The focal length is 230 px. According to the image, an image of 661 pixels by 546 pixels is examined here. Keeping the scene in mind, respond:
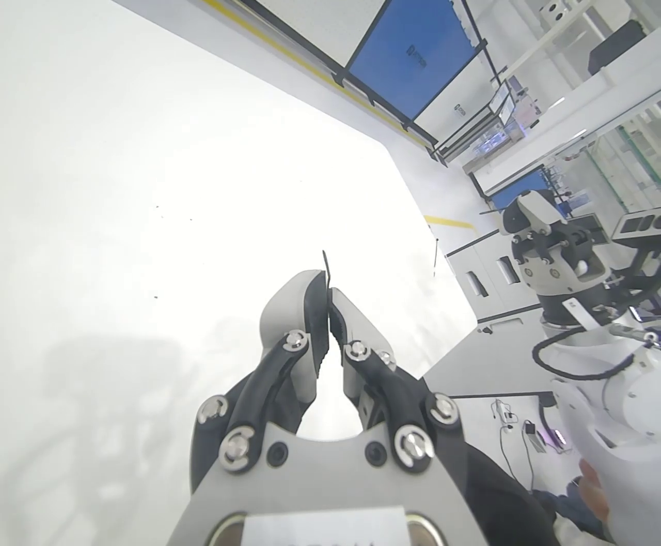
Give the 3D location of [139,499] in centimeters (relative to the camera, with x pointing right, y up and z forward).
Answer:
(-11.6, -13.7, 14.3)

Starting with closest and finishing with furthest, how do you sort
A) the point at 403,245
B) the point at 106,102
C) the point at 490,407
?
the point at 106,102
the point at 403,245
the point at 490,407

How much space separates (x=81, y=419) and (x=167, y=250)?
129mm

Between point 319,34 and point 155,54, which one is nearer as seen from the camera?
point 155,54

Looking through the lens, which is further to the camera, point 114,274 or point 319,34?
point 319,34

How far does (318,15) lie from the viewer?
1480 mm

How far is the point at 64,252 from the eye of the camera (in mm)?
162

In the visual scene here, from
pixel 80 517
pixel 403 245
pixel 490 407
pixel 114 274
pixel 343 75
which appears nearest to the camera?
pixel 80 517

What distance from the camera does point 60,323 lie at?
0.15 m

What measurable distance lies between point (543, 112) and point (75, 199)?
4406mm

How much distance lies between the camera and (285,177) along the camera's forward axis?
0.35 meters

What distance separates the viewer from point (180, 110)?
0.27 metres

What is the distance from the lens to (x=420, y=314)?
44.0 centimetres

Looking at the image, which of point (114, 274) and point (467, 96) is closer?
point (114, 274)

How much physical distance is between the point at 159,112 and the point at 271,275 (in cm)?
21.4

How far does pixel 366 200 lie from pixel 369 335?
43.0 centimetres

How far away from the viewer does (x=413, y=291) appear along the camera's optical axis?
456mm

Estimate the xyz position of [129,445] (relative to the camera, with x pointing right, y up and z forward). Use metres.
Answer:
(-0.127, -0.108, 0.149)

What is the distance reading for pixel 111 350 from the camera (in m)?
0.16

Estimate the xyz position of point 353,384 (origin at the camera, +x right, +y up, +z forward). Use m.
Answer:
(0.011, -0.039, 0.085)

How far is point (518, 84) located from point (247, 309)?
13.961 feet

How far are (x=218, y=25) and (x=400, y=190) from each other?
63.82 inches

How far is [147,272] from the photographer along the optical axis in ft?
0.62
